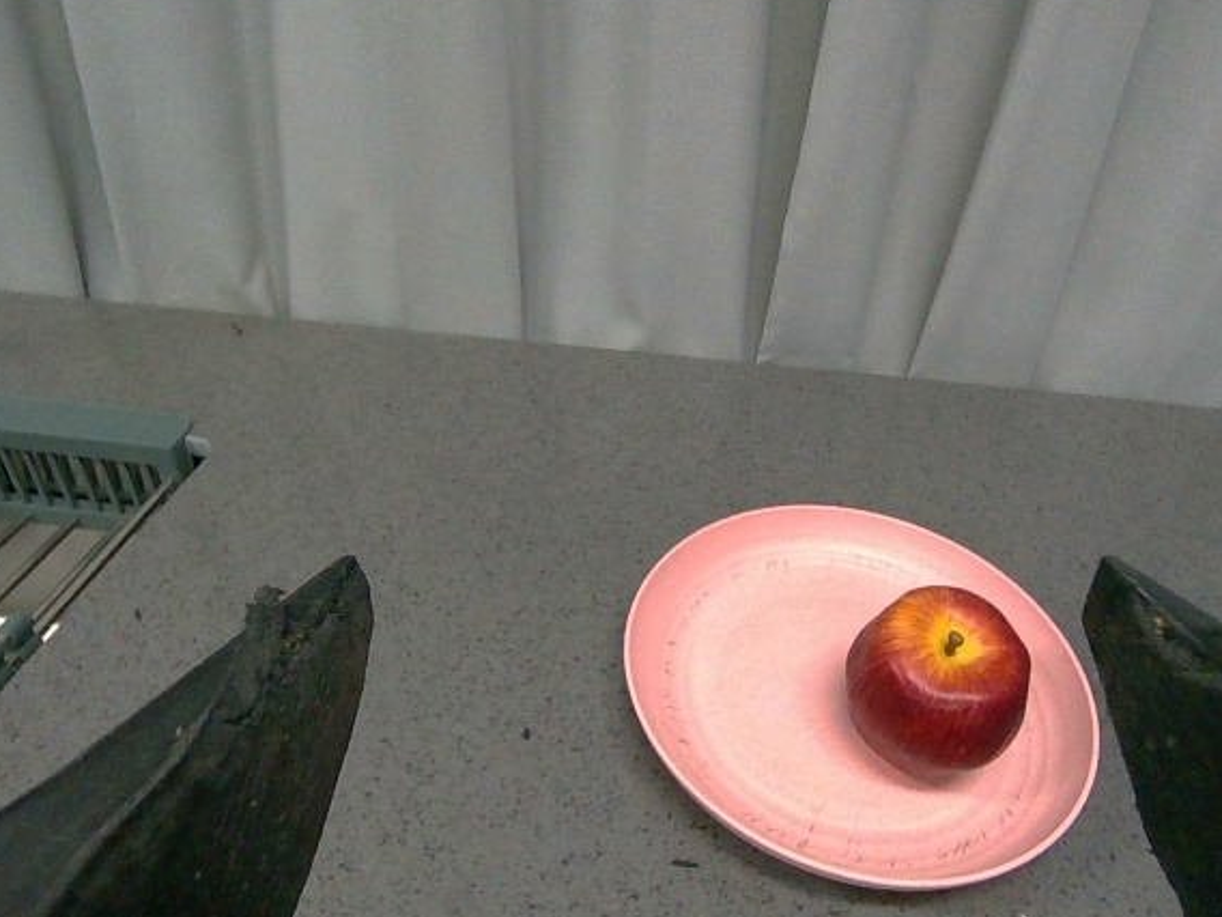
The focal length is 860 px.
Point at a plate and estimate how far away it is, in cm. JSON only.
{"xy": [743, 621], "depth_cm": 47.3}
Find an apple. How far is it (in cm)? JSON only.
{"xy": [939, 664], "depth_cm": 36.6}
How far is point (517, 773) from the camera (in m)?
0.392
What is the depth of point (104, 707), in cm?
41.5
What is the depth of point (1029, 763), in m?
0.397
